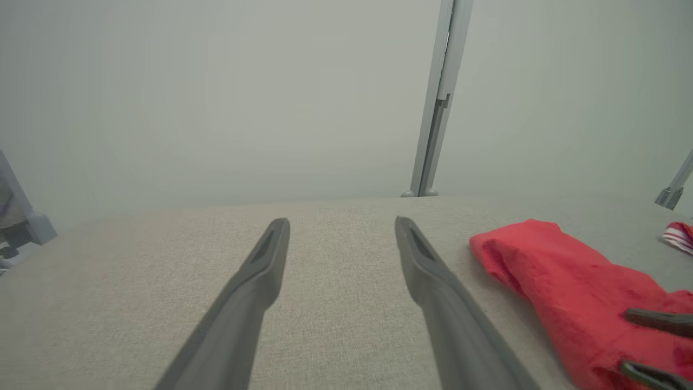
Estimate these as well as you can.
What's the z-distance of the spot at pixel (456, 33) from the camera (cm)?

Around 58.2 cm

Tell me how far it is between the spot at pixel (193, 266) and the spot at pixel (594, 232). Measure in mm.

Around 505 mm

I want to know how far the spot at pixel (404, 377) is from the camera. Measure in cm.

Around 18.0 cm

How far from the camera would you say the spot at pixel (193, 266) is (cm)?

Around 27.0 cm

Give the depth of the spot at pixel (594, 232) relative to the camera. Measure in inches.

Around 13.8 in

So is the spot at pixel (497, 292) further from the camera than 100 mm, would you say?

Yes

